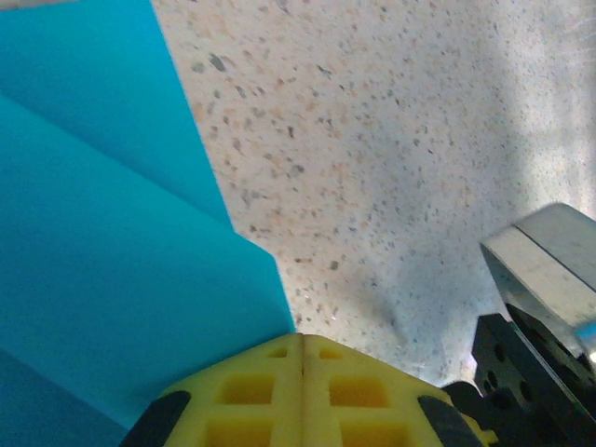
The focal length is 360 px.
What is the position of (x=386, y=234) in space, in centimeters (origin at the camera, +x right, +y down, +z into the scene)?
(3.6, 0.5, 14.7)

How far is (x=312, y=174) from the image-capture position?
0.12 meters

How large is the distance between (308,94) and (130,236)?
76 mm

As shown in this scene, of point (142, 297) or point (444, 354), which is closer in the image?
point (142, 297)

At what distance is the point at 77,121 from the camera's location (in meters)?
0.07

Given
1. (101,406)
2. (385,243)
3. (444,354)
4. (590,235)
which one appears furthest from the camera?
(444,354)

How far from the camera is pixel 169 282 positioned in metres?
0.07

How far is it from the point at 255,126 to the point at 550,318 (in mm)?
88

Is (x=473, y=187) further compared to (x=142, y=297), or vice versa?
(x=473, y=187)

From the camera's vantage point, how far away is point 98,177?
0.202 feet

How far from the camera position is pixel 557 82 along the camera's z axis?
0.957 feet

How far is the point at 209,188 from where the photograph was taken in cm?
9.2

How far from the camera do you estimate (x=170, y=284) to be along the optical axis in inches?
2.71

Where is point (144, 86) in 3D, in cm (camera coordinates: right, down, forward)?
(-3.2, -2.9, 7.6)

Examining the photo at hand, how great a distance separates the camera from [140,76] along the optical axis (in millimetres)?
75

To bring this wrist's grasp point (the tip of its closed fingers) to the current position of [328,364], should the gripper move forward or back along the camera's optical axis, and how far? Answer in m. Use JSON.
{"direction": "back", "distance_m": 0.019}

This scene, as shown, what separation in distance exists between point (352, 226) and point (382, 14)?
84 mm

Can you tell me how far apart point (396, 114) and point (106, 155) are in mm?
116

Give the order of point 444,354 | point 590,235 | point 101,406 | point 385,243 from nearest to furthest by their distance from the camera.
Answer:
point 101,406 → point 590,235 → point 385,243 → point 444,354

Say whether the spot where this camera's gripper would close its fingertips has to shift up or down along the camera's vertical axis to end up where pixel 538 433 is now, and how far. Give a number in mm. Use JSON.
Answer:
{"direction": "down", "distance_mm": 31}

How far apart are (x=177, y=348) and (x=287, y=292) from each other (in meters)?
0.05

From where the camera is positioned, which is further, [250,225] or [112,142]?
[250,225]

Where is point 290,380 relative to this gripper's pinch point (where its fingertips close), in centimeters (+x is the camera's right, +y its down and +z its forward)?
(-0.3, -0.5, -2.5)

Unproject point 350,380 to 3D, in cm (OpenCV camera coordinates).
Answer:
(1.0, 3.1, 7.1)

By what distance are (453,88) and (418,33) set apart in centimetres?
3.7

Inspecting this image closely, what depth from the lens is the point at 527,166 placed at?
253 mm

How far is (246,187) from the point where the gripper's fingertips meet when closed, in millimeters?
48
